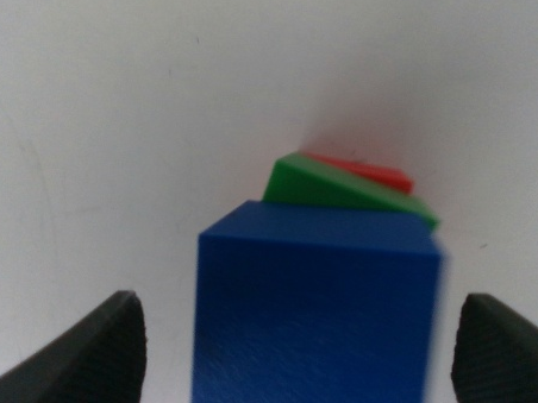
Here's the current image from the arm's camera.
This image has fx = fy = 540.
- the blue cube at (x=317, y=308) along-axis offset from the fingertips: 16 mm
